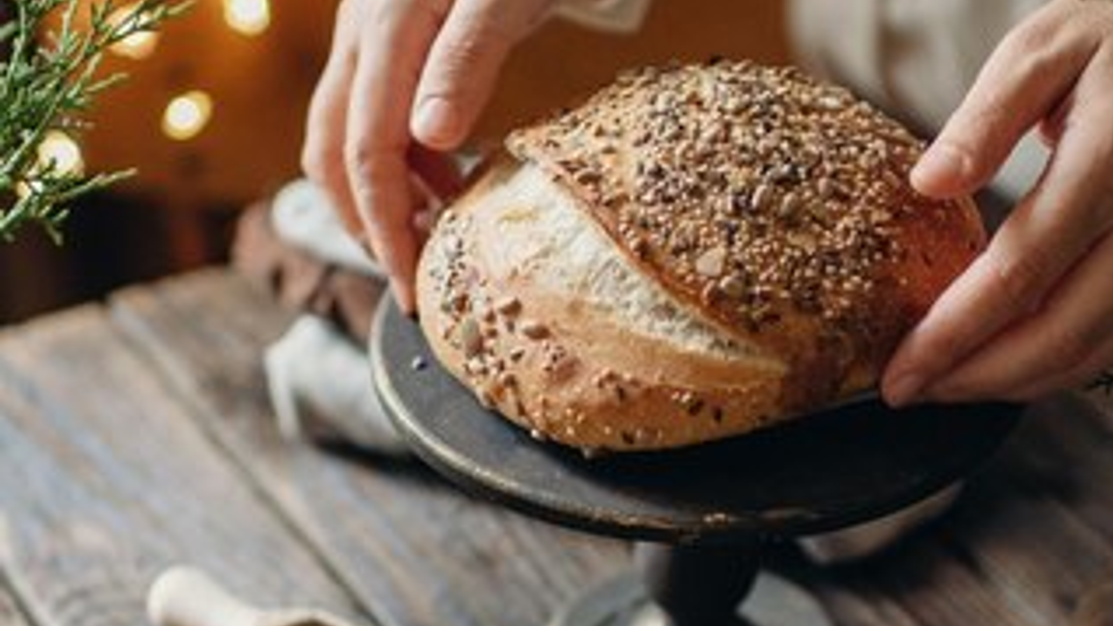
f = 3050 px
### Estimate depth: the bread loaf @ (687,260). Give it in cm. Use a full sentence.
The camera sees the bread loaf @ (687,260) at a depth of 96.1 centimetres.

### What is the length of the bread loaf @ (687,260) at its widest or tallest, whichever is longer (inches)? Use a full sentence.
Along its longest axis, the bread loaf @ (687,260) measures 7.0 inches.

